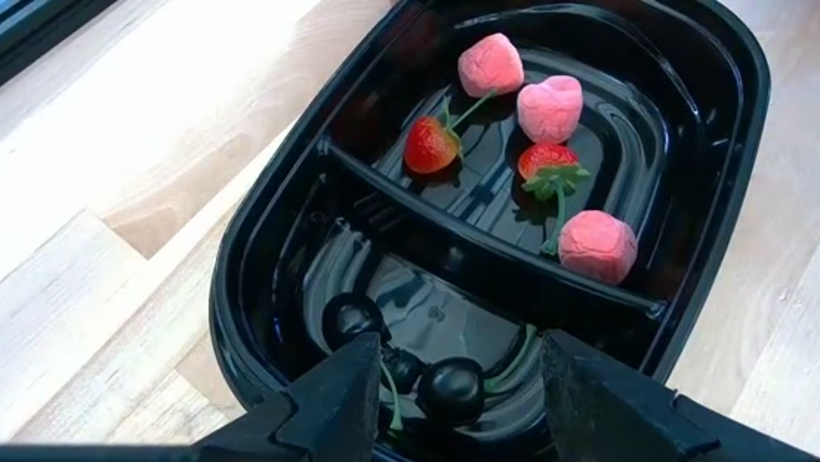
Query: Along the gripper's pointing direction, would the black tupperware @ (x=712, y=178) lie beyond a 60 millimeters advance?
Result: yes
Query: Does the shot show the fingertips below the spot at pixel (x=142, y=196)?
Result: yes
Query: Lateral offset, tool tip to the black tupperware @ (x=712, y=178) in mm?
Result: right 109 millimeters
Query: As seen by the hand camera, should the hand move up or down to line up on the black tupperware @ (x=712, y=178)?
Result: up
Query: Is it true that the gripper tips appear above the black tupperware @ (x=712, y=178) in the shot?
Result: no
